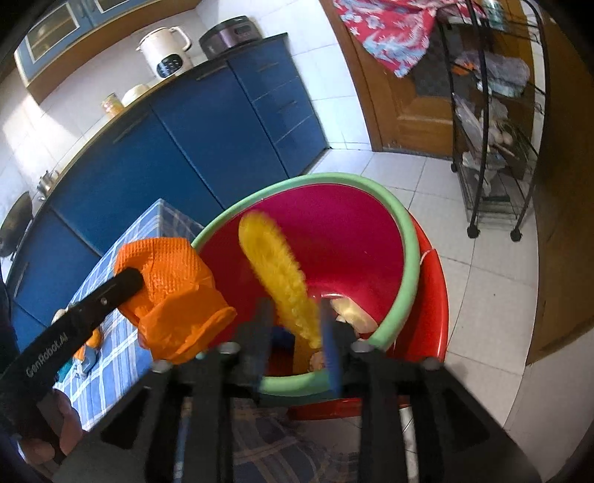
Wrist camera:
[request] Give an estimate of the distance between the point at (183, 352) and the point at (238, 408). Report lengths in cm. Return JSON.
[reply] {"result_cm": 11.1}
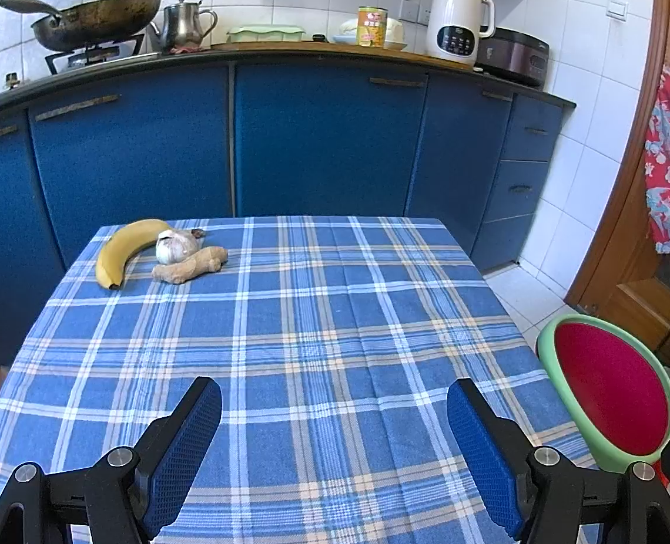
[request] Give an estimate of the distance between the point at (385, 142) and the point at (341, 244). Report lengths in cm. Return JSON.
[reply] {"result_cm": 44.9}
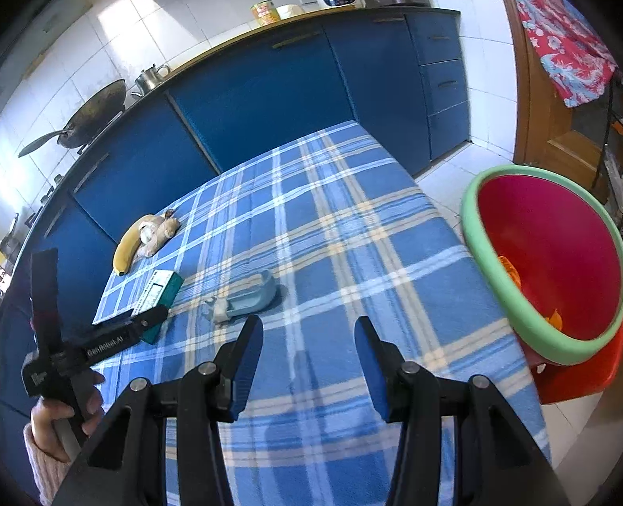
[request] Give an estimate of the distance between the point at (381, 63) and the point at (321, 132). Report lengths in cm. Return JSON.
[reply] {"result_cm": 55.1}
